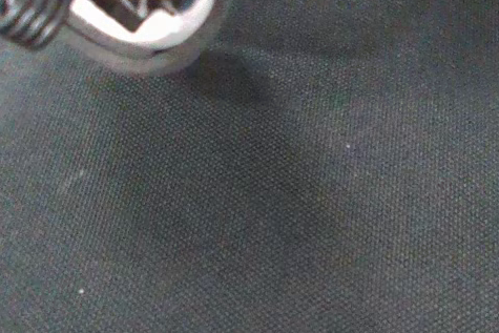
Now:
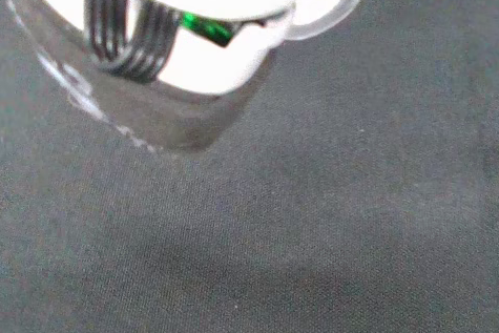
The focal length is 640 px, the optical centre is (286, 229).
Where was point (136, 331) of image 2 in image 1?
[210, 168]
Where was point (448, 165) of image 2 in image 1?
out of view
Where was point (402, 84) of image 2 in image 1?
out of view
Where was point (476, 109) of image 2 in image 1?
out of view
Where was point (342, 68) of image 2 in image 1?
out of view
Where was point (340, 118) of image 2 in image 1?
out of view
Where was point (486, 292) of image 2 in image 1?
out of view
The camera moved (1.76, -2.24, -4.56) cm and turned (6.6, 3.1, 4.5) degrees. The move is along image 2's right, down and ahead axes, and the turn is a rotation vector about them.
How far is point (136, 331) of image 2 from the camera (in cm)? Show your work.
In image 1: (210, 168)
Lens distortion: small
Corrected for the turn = (210, 168) rotated by (-6.6, -3.1, -4.5) degrees = (173, 249)
Parallax in y = 249 - 331 = -82 px
Pixels from centre = 249 - 229 = 20 px
Depth = (focal length * move down - pixels from centre * move ahead) / parallax = (640 * (-2.24) - 20 * (-4.56)) / (-82) = (-1433.6 - (-91.2)) / (-82) = -1342.4 / (-82) = 16.4 cm
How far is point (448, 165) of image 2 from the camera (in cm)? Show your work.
In image 1: out of view, so can't triangulate
Estimated depth ~ 19.4 cm
